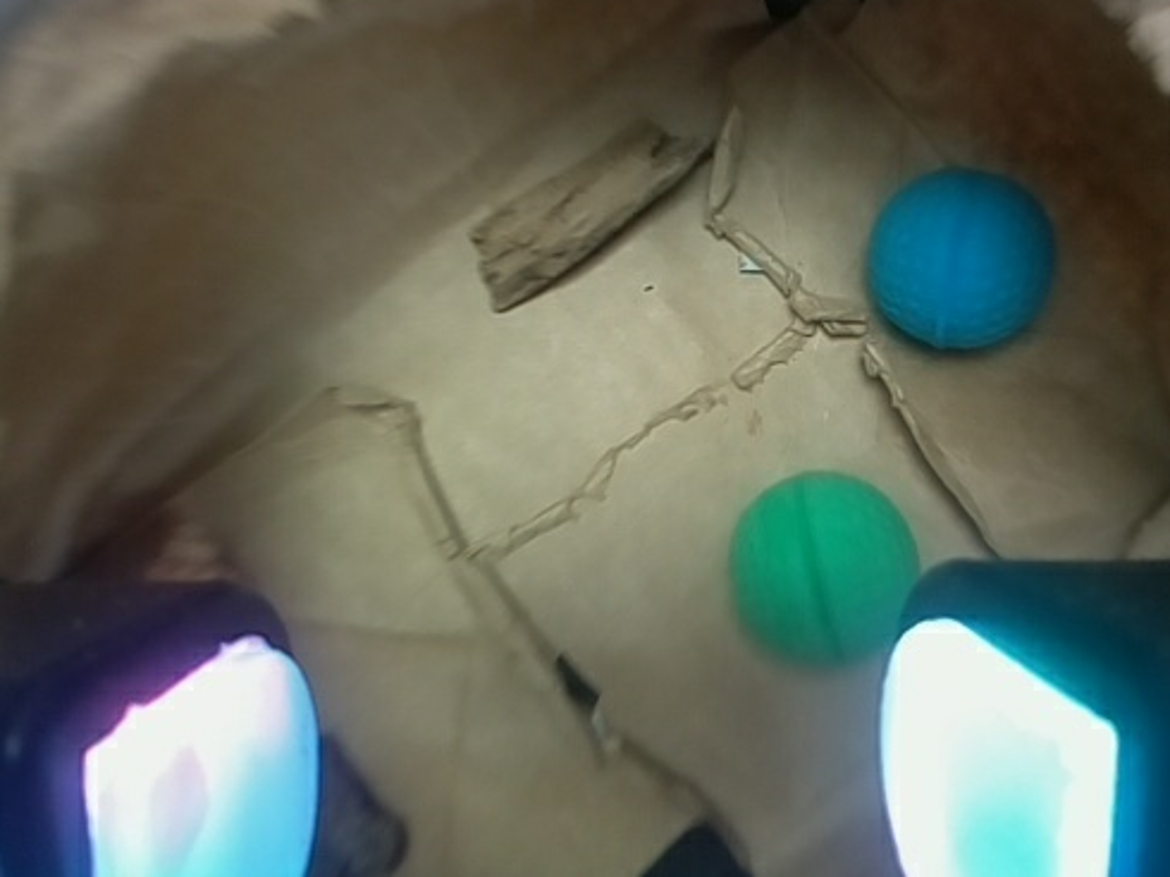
Operator: To get the blue ball near <961, 252> out of the picture by the longest sideways route, do I slide it left or right? Format: JSON
Robot: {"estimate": "left"}
Operator: If this photo were rotated 180 degrees, which would then sit nearer the top edge, the green ball near <822, 550> or the blue ball near <961, 252>? Format: JSON
Robot: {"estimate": "the green ball"}
